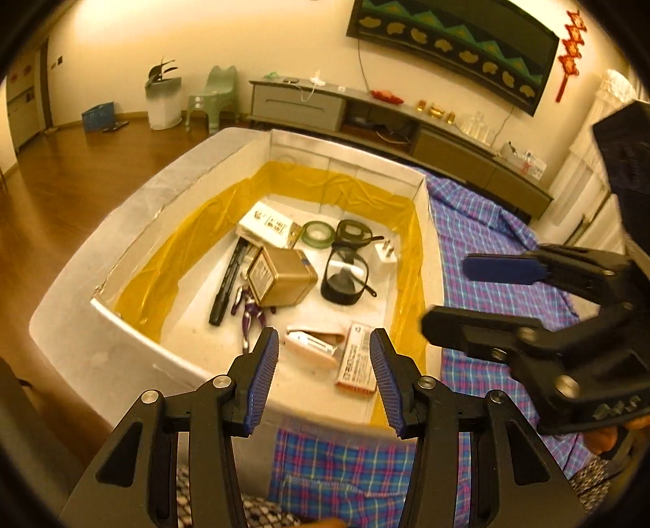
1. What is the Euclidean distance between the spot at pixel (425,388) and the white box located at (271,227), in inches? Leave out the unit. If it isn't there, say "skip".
10.2
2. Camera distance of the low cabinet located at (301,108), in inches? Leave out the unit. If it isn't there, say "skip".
52.8
